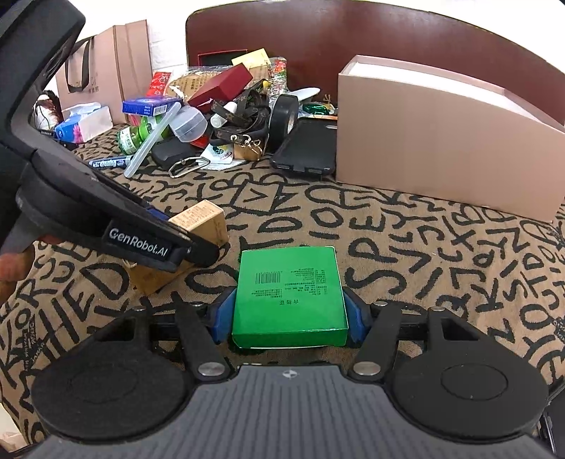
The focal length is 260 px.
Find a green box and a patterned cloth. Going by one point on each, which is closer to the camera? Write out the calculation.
Green box: pixel (289, 297), depth ≈ 12.2 cm
Patterned cloth: pixel (493, 267), depth ≈ 17.5 cm
Compare the depths: 12.2 < 17.5
Closer: green box
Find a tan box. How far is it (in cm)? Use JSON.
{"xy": [204, 219], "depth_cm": 17.0}
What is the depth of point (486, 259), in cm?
18.2
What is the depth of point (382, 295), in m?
0.163
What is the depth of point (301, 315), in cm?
11.5
